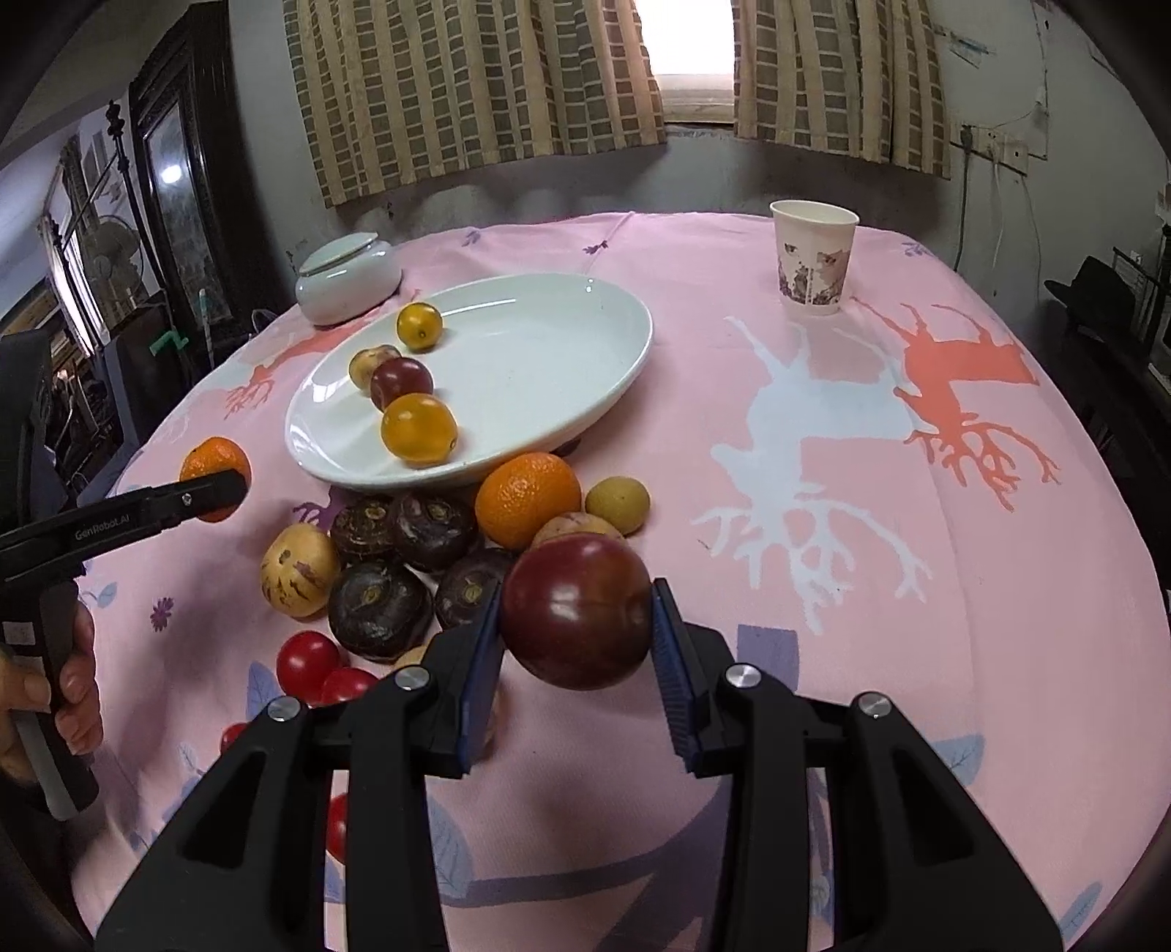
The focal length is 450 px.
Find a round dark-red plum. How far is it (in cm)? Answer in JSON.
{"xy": [577, 610], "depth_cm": 9.9}
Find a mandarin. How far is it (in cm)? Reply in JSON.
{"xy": [214, 455], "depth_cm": 17.5}
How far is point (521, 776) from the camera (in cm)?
13.0
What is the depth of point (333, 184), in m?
0.911
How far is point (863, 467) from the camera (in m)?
0.195
